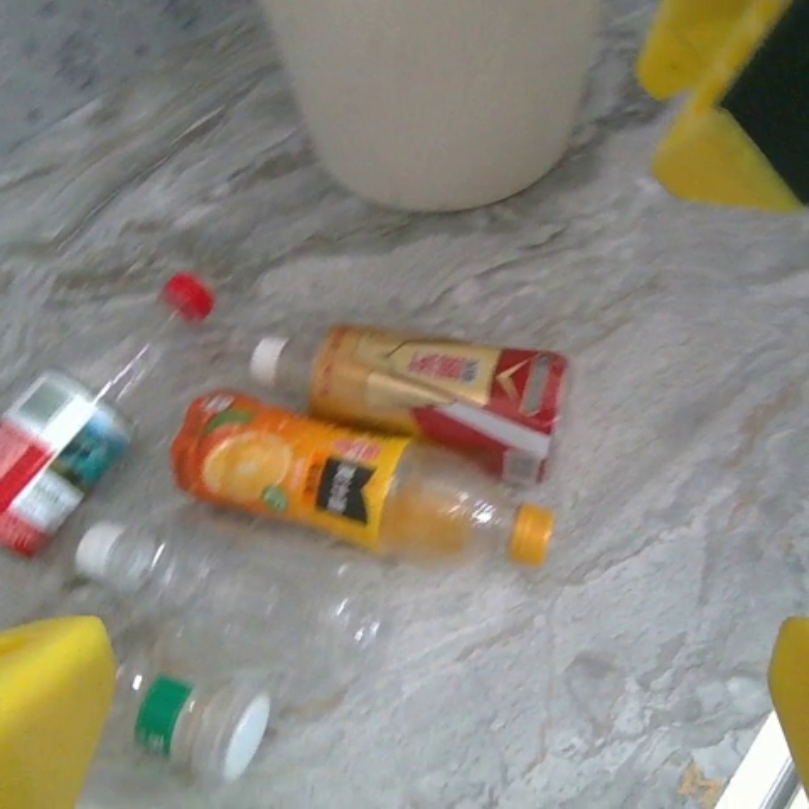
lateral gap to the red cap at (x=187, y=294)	left: 16 centimetres
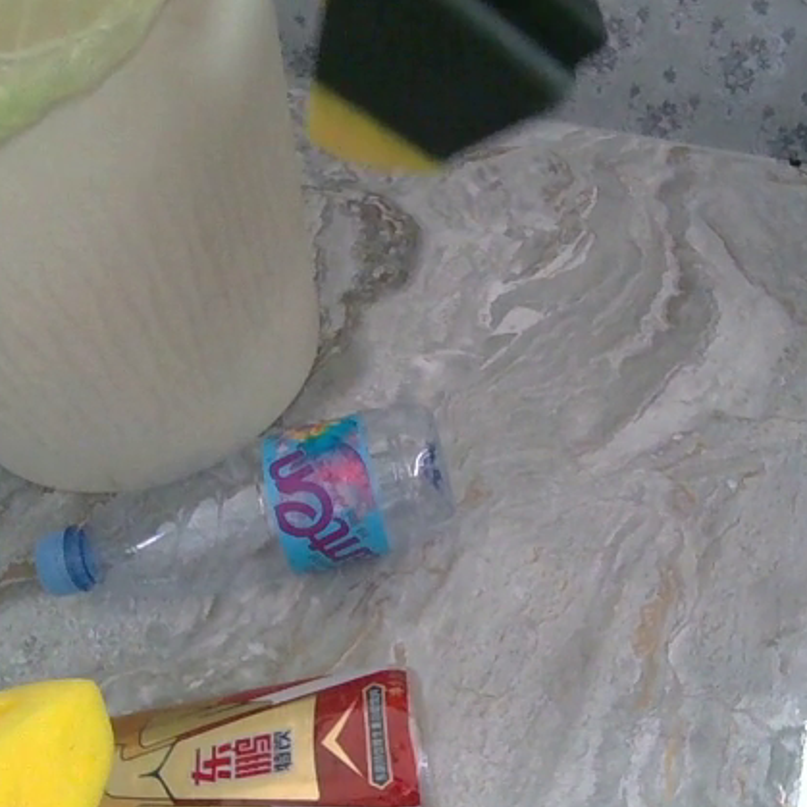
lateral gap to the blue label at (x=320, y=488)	left: 7 centimetres
